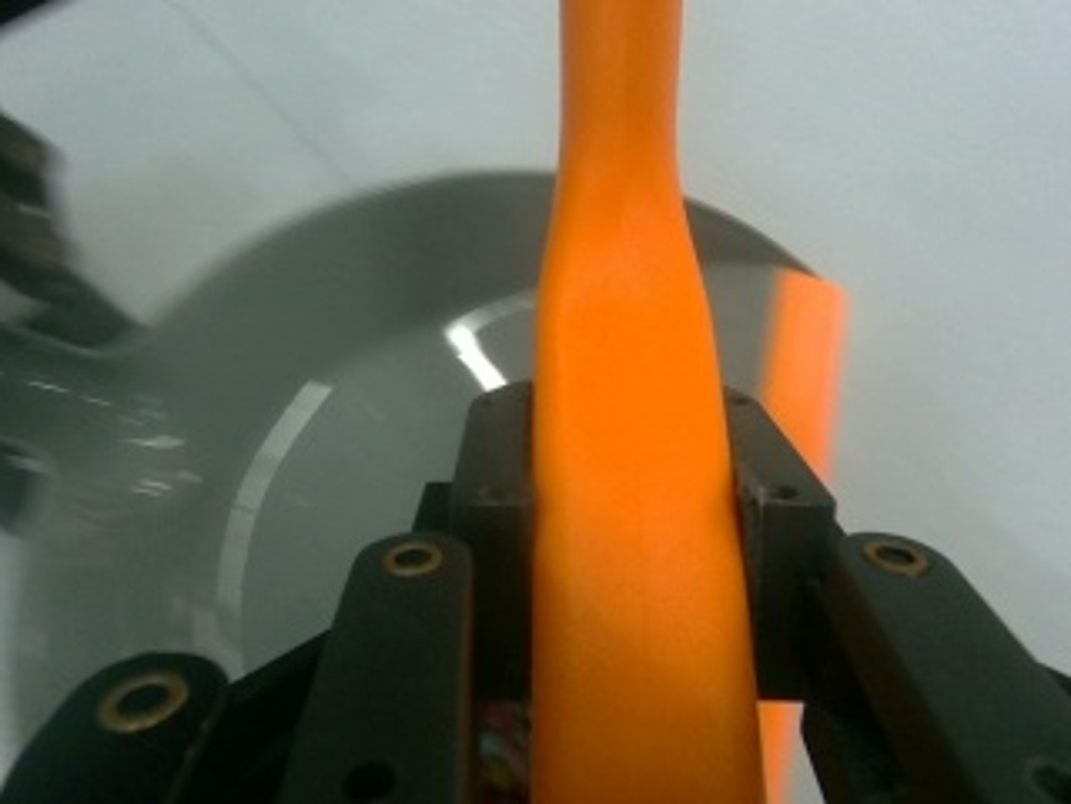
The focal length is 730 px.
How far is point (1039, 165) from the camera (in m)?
0.192
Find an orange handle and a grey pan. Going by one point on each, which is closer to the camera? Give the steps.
Orange handle: pixel (647, 711), depth ≈ 7.1 cm
Grey pan: pixel (235, 443), depth ≈ 18.8 cm
Compare the depths: 7.1 < 18.8
Answer: orange handle
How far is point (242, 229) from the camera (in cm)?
23.2
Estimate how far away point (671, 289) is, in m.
0.094
